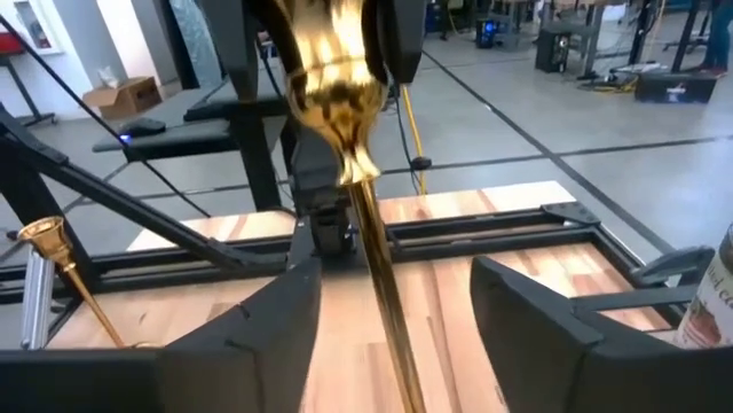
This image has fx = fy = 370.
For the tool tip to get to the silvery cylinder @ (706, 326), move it 14 centimetres to the right, 5 centimetres down and 4 centimetres forward.
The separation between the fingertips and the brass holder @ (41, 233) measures 35 centimetres.
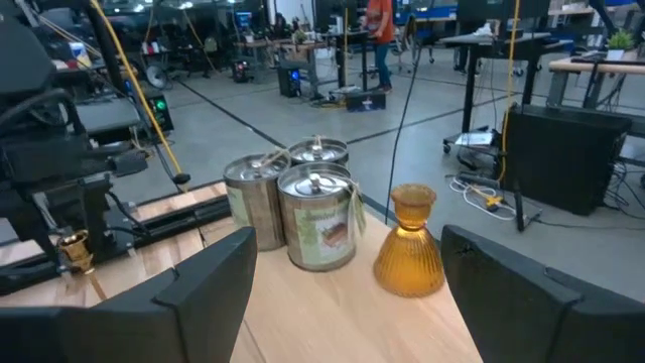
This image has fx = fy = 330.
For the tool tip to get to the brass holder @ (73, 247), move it 27 centimetres to the left, 13 centimetres down and 20 centimetres forward.
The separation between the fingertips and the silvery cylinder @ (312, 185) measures 21 centimetres.
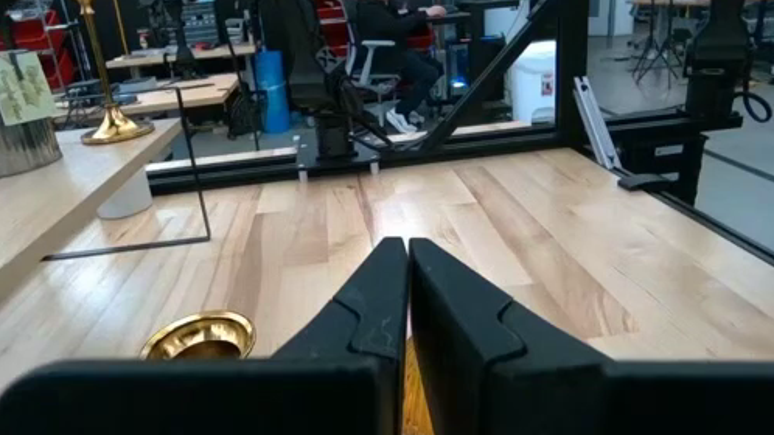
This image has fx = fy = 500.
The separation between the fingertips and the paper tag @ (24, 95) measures 40 centimetres.
